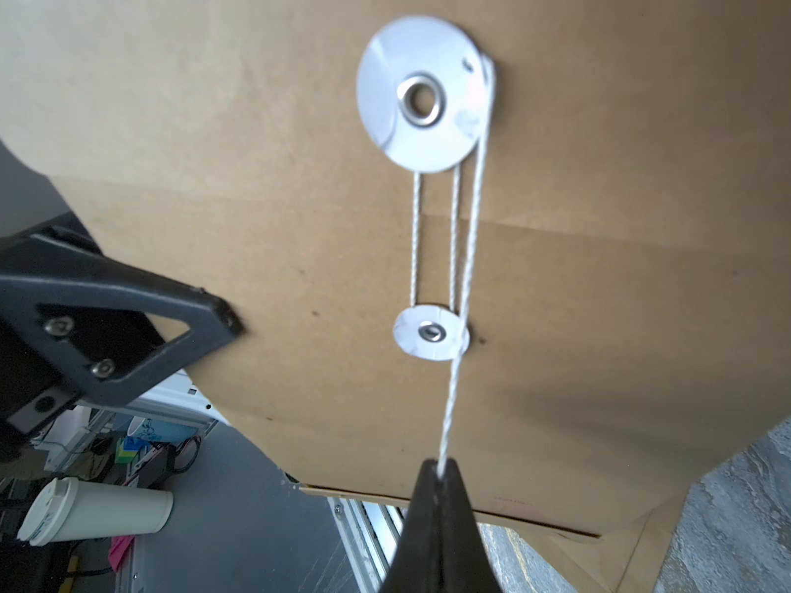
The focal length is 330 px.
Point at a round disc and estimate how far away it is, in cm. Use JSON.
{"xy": [421, 52], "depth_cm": 5.5}
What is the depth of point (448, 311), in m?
0.10
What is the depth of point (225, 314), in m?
0.12
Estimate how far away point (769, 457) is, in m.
0.29
